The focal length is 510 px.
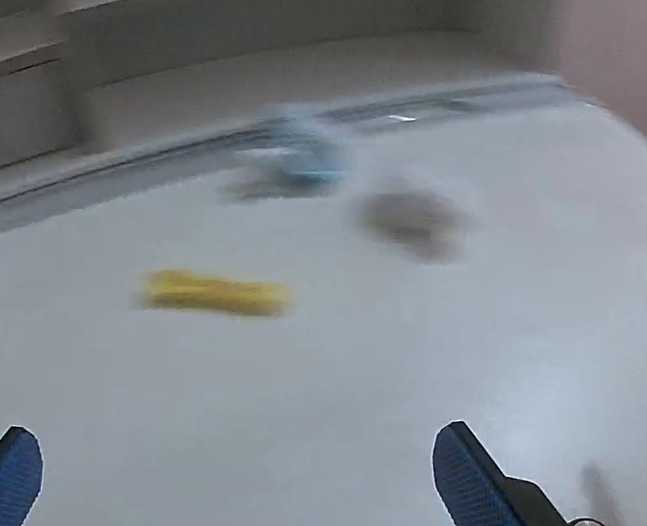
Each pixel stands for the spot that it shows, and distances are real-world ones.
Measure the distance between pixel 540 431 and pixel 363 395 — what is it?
0.304 ft

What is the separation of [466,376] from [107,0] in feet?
1.108

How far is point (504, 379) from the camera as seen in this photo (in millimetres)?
250

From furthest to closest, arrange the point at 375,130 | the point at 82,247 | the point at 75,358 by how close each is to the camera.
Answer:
the point at 375,130, the point at 82,247, the point at 75,358

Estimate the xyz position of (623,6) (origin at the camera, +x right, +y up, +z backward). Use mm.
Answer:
(575, 469, -742)

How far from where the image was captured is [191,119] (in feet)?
1.372

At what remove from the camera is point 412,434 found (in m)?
0.227

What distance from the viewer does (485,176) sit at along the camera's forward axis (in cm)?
37.3

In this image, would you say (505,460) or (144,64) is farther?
(144,64)

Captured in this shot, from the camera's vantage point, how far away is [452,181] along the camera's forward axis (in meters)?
0.364

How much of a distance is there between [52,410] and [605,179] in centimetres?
43.4

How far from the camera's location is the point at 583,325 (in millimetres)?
276

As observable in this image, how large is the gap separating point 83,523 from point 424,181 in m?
0.303

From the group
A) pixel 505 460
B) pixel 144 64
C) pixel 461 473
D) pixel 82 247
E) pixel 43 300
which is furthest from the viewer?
pixel 144 64

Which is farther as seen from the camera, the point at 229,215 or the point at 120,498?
the point at 229,215

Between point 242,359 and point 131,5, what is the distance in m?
0.260

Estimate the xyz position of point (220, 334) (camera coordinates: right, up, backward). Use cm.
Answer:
(-5.4, -3.8, -26.3)

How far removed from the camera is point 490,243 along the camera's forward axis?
1.052 ft

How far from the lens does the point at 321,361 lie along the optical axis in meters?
0.254

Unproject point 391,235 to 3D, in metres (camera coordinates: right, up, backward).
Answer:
(0.043, 0.017, -0.321)

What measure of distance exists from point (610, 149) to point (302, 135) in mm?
298

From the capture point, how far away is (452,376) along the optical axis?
0.820ft
